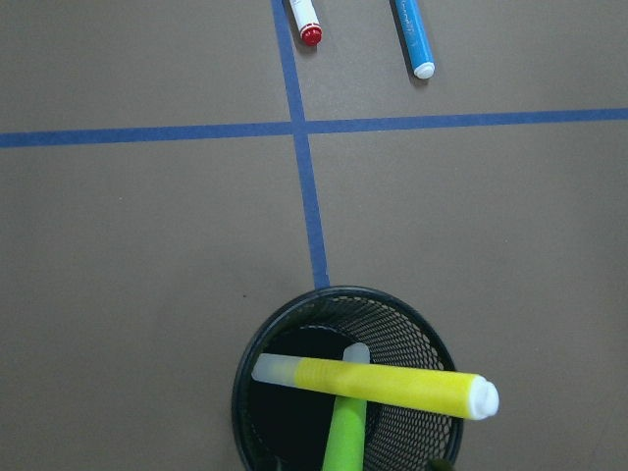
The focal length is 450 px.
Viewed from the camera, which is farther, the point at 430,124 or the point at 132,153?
the point at 430,124

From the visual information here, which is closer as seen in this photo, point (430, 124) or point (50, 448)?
point (50, 448)

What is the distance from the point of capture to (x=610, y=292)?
316 mm

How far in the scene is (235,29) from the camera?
329 mm

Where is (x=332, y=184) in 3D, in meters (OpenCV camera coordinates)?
(0.012, -0.033, 0.306)

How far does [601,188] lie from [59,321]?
37.9cm

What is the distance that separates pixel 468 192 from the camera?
321 mm

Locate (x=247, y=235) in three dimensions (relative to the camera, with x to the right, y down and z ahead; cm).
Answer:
(-4.2, 0.1, 28.6)

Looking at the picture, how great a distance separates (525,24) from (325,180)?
23.0 cm

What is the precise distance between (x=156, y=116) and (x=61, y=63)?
0.238 feet

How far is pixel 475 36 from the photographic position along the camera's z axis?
36.4 cm

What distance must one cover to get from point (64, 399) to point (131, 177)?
0.133m

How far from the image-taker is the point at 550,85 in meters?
0.361

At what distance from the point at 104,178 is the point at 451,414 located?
0.237 metres

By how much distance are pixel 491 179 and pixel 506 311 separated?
0.095 metres

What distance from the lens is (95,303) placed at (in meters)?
0.259

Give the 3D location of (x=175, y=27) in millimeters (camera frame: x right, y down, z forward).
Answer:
(-99, -146, 321)

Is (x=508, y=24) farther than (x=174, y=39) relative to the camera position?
Yes

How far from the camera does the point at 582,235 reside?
326 millimetres

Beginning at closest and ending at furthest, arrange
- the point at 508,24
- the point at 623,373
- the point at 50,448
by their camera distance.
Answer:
the point at 50,448, the point at 623,373, the point at 508,24

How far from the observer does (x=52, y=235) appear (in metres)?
0.267

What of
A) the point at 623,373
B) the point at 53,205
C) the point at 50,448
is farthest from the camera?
the point at 623,373

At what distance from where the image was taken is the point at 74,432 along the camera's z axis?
23.9 centimetres
